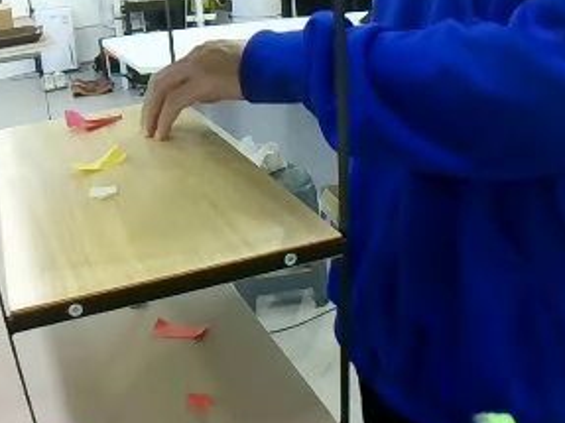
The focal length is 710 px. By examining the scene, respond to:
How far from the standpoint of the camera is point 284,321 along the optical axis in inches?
88.95

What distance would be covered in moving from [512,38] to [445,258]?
20.1 centimetres

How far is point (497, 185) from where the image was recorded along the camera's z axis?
0.48m

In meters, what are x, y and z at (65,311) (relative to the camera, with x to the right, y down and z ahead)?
(-0.118, 0.055, 0.372)

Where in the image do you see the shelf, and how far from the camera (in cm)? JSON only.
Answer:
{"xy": [152, 211], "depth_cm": 47.7}

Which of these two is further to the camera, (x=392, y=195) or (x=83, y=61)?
(x=83, y=61)

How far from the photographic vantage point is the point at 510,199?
0.48 m

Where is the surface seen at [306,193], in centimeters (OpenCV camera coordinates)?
(7.7, -5.8, 228.7)

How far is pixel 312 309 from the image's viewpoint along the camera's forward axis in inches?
91.34

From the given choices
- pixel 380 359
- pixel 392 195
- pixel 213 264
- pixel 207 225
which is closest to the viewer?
pixel 213 264

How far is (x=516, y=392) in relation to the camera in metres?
0.53

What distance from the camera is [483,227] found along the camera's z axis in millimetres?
500

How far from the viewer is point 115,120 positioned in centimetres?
70.3

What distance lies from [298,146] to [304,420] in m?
2.17

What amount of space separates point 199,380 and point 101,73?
593.2 cm

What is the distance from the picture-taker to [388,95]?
441 mm

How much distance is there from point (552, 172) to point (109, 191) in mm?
313

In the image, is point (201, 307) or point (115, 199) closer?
point (115, 199)
